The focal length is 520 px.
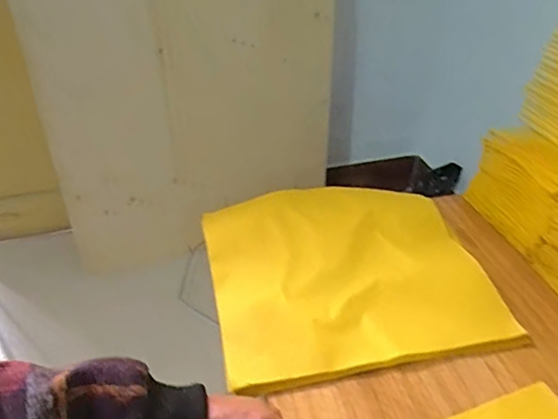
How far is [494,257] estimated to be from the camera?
2.064 ft

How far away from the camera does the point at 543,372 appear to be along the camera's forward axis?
0.495 m

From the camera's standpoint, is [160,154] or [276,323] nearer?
[276,323]

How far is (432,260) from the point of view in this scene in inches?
23.79

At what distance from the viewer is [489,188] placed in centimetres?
66.4

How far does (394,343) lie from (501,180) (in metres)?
0.265

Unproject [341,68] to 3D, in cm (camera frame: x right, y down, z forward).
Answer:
(14.9, -33.6, 124.3)

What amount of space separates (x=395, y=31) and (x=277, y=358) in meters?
1.022

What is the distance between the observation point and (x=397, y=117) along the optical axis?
4.766 ft

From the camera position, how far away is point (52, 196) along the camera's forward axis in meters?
1.210

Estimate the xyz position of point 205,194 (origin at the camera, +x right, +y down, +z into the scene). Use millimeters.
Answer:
(-166, -34, 1176)

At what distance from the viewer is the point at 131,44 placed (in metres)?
1.093

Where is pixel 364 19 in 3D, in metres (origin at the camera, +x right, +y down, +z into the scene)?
(0.202, -0.447, 1.227)

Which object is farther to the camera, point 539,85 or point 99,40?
point 99,40

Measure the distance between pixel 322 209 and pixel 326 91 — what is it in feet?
1.770

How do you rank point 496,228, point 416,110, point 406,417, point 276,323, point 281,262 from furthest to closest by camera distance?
point 416,110 > point 496,228 > point 281,262 > point 276,323 > point 406,417

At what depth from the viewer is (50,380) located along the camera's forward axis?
0.332 metres

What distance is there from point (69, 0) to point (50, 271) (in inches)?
24.65

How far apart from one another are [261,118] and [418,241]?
594 millimetres

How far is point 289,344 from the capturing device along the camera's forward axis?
512 millimetres

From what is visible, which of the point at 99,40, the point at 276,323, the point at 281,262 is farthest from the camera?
the point at 99,40

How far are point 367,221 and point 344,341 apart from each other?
18.9 cm

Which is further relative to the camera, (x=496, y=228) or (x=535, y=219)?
(x=496, y=228)
